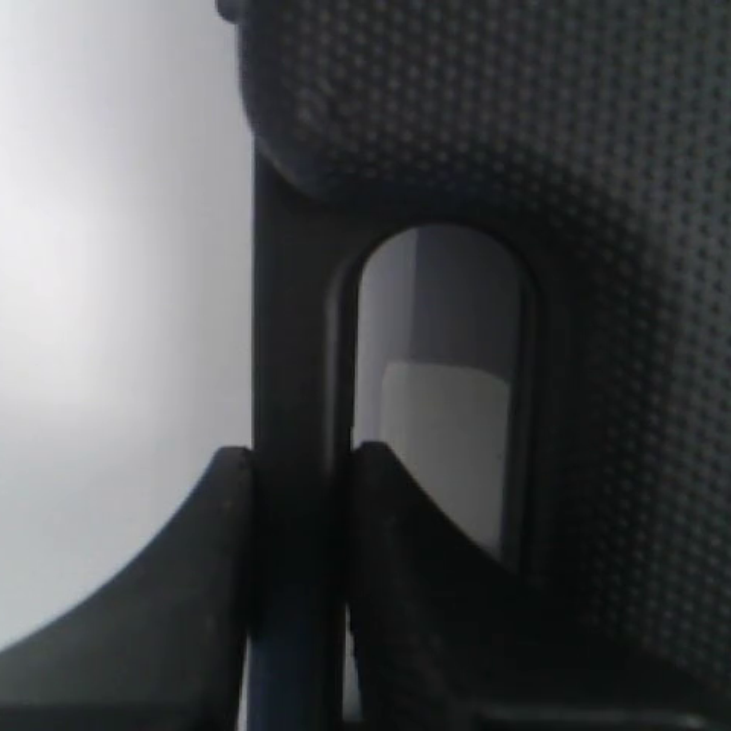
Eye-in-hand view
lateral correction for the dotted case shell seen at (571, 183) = 3 cm right
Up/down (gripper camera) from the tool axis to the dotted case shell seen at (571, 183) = up
